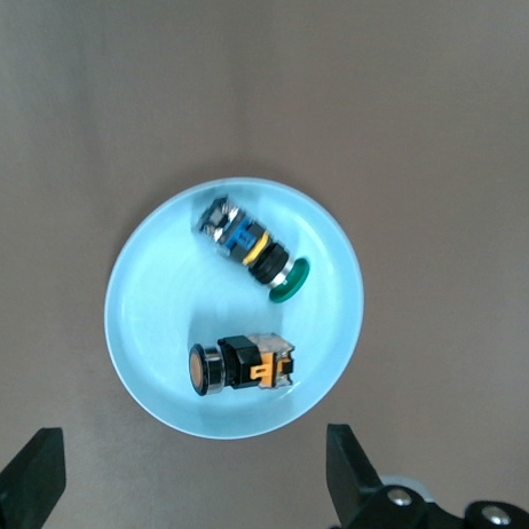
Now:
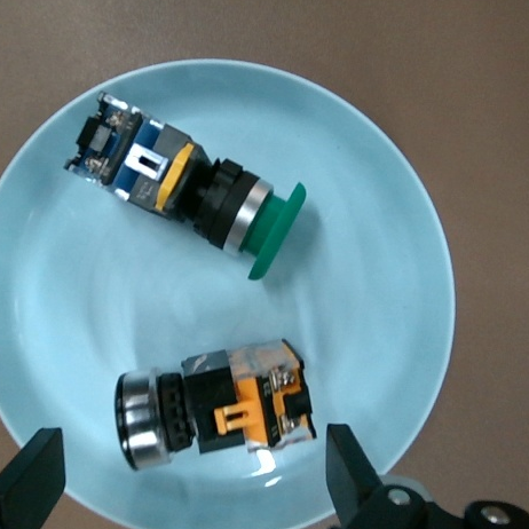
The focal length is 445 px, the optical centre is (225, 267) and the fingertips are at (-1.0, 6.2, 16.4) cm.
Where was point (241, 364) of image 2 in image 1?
[262, 345]
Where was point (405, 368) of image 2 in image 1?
[328, 354]
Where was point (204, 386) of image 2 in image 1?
[246, 354]
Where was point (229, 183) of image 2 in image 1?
[278, 257]
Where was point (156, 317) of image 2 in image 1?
[205, 313]
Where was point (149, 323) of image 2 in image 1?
[201, 315]
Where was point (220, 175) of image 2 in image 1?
[274, 251]
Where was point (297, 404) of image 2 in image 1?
[286, 368]
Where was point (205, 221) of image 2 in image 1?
[261, 273]
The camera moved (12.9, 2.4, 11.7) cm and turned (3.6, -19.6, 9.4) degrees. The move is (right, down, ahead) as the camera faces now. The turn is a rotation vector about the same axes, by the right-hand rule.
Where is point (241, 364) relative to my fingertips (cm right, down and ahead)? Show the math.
Same point in image 1: (262, 345)
Lens distortion: small
Without the rotation = (262, 345) rotated by (-3.6, 19.6, -9.4) degrees = (444, 362)
Parallax in x = 444 - 241 = 203 px
Pixels from centre = 444 - 225 = 219 px
Depth = (focal length × move right - pixels from centre × move ahead) / parallax = (445 × 12.9 - 219 × 11.7) / 203 = (5740.5 - 2562.3) / 203 = 3178.2 / 203 = 15.7 cm
Right of the camera = (x - centre x) × depth / focal length = (241 - 225) × 15.7 / 445 = 0.6 cm
Down from the camera = (y - centre y) × depth / focal length = (364 - 267) × 15.7 / 445 = 3.4 cm
Offset = (right, down, depth) - fingertips = (0.6, 3.4, 15.7) - (-1.0, 6.2, 16.4) = (1.6, -2.8, -0.7) cm
Between the fingers? no
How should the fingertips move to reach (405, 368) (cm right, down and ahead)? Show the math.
Same point in image 1: (328, 354)
Lens distortion: small
Without the rotation = (328, 354) rotated by (-3.6, 19.6, -9.4) degrees = (531, 365)
Parallax in x = 531 - 405 = 126 px
Pixels from centre = 531 - 225 = 306 px
Depth = (focal length × move right - pixels from centre × move ahead) / parallax = (445 × 12.9 - 306 × 11.7) / 126 = (5740.5 - 3580.2) / 126 = 2160.3 / 126 = 17.1 cm
Right of the camera = (x - centre x) × depth / focal length = (405 - 225) × 17.1 / 445 = 6.9 cm
Down from the camera = (y - centre y) × depth / focal length = (368 - 267) × 17.1 / 445 = 3.9 cm
Offset = (right, down, depth) - fingertips = (6.9, 3.9, 17.1) - (-1.0, 6.2, 16.4) = (7.9, -2.3, 0.7) cm
Between the fingers? no
